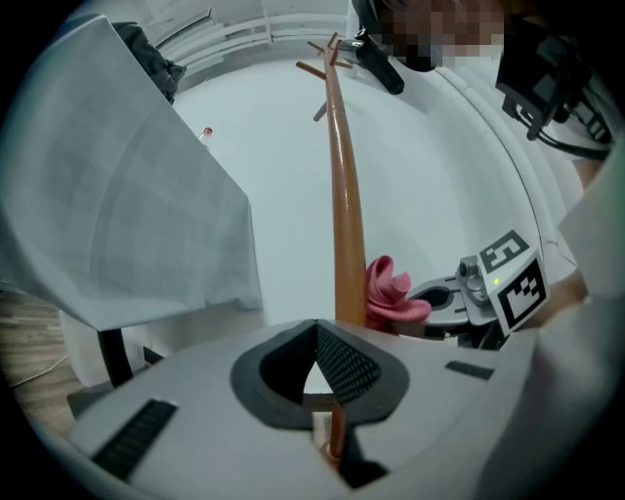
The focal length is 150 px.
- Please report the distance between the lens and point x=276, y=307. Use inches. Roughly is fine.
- 17 inches
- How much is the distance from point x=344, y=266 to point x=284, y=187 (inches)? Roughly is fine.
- 17 inches
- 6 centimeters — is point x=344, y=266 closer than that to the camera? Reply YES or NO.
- NO
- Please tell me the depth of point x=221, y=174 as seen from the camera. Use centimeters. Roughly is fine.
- 30 centimeters
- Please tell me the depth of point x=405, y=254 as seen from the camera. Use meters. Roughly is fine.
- 0.43 meters
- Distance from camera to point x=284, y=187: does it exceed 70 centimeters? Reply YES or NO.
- NO
